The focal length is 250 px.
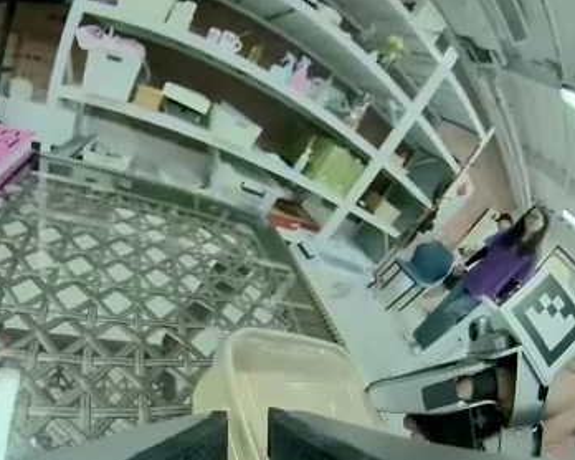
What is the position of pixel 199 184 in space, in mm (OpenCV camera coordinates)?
(-552, -305, 1552)

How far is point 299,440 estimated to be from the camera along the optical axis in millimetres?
68

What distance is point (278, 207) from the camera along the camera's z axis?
2028mm

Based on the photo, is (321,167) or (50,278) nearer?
(50,278)

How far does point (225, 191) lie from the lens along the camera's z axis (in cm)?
156.4

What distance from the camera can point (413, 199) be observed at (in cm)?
261.5

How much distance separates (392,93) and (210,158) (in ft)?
4.503

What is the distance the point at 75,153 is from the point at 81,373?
4.879 ft

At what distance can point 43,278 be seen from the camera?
0.504 feet

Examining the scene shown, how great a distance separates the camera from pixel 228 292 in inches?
11.16

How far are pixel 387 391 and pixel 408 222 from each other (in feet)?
8.754

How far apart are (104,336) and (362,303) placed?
90.62 inches

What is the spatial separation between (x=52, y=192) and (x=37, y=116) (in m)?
1.906

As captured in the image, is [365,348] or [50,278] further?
[365,348]

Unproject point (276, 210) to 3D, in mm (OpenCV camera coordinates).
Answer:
(-79, -145, 1934)

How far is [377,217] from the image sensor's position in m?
2.250

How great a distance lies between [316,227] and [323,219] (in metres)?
0.370

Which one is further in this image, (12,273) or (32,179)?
(32,179)

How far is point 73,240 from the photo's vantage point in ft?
0.678

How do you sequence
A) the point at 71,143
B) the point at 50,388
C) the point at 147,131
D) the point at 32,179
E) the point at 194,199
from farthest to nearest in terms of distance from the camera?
the point at 147,131, the point at 71,143, the point at 194,199, the point at 32,179, the point at 50,388

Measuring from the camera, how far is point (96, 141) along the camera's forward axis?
119.9cm

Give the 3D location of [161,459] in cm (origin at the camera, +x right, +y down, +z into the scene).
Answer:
(-3.9, 7.4, 5.2)

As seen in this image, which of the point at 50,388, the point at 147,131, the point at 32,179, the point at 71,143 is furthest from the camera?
the point at 147,131
